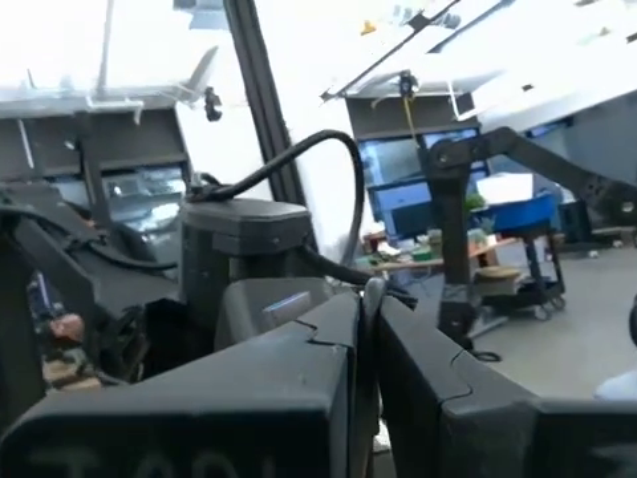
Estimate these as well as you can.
The camera sees the spot at pixel (142, 286) at a depth of 31 cm.
The camera sees the spot at pixel (449, 402) at a depth of 6 cm.
The camera sees the spot at pixel (4, 98) at a depth of 371 cm.
The camera sees the spot at pixel (500, 222) at a depth of 268 cm.
The camera sees the spot at pixel (82, 244) at a depth of 33 cm.
The camera sees the spot at pixel (470, 122) at a depth of 491 cm.
